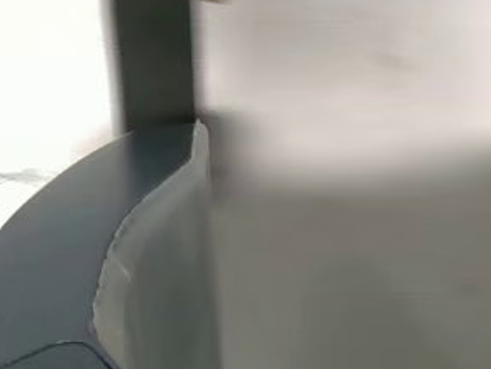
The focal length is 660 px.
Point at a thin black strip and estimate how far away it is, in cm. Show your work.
Location: (153, 27)
Opposite edges: (113, 34), (192, 33)
Size in the image = √((192 - 113)² + (34 - 33)²) = 79 px
Physical size ≈ 1.8 cm
Distance = focal length × physical size / size in the image = 660 × 1.8 / 79 = 15.0 cm
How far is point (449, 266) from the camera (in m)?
0.166
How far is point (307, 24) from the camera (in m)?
0.141
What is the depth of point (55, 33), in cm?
14.7
